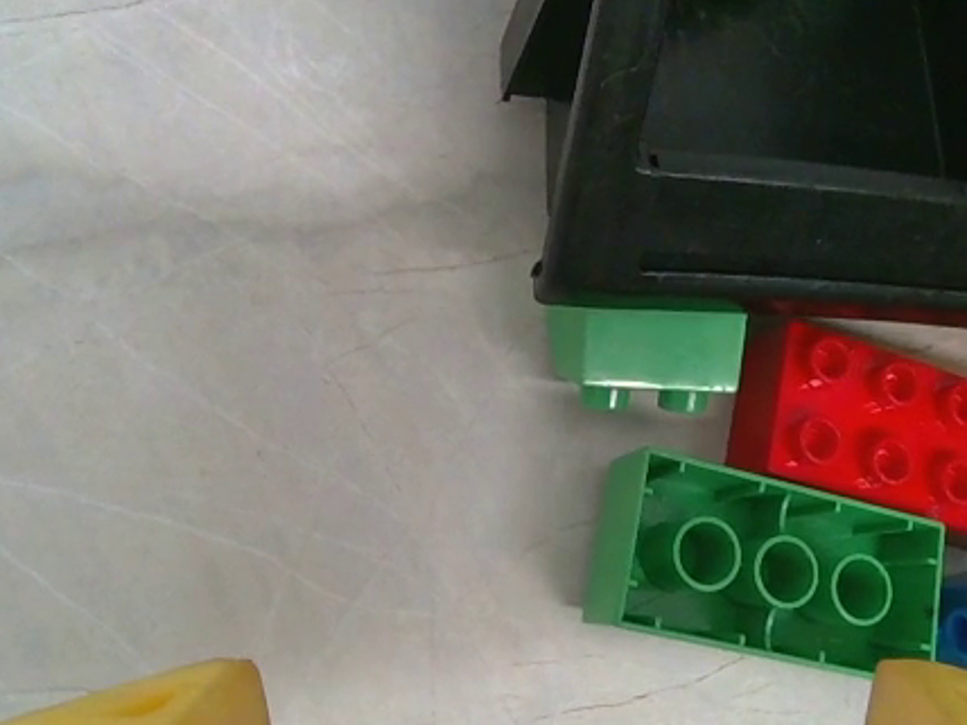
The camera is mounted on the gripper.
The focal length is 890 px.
**To push the red lego seen at (841, 416) off the nearer of the photo's left and right edges, which side of it do I poke, left or right? Format: JSON**
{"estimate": "left"}

**Suppose the red lego seen at (841, 416) got nudged directly away from the green lego seen at (611, 351). Would it move to the left or right in the image? Format: JSON**
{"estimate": "right"}

